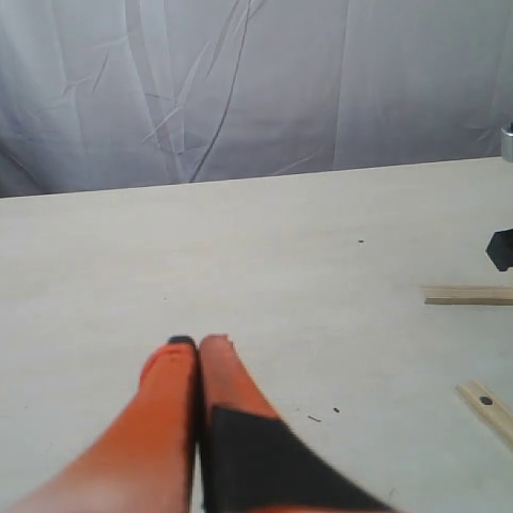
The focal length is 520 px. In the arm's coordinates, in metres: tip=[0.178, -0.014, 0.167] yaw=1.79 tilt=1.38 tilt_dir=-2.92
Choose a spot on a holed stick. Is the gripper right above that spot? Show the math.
Holed stick: pixel (500, 419)
Going straight down, the gripper lands: below the image
Offset right in the image: about 0.195 m
Offset up in the image: about 0.144 m
Image right, in the arm's axes = (cos(yaw), sin(yaw)) = (cos(1.79), sin(1.79)) = (-0.217, 0.976)
Image up, in the arm's axes = (-sin(yaw), cos(yaw)) = (-0.976, -0.217)
Move = offset right * image right + offset up * image up = 0.195 * (-0.217, 0.976) + 0.144 * (-0.976, -0.217) = (-0.183, 0.159) m
Target = tip + move = (0.178, -0.014) + (-0.183, 0.159) = (-0.005, 0.145) m
Length of the move = sqrt((-0.183)^2 + 0.159^2) = 0.242 m
Lined up (within 0.02 m)? 0.242 >= 0.02, so no
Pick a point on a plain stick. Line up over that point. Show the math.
Plain stick: pixel (476, 294)
Going straight down, the gripper lands: below the image
Offset right in the image: about 0.241 m
Offset up in the image: about 0.278 m
Image right, in the arm's axes = (cos(yaw), sin(yaw)) = (cos(1.79), sin(1.79)) = (-0.217, 0.976)
Image up, in the arm's axes = (-sin(yaw), cos(yaw)) = (-0.976, -0.217)
Move = offset right * image right + offset up * image up = 0.241 * (-0.217, 0.976) + 0.278 * (-0.976, -0.217) = (-0.324, 0.175) m
Target = tip + move = (0.178, -0.014) + (-0.324, 0.175) = (-0.146, 0.161) m
Length of the move = sqrt((-0.324)^2 + 0.175^2) = 0.368 m
Lined up to begin with (within 0.02 m)? 0.368 >= 0.02, so no
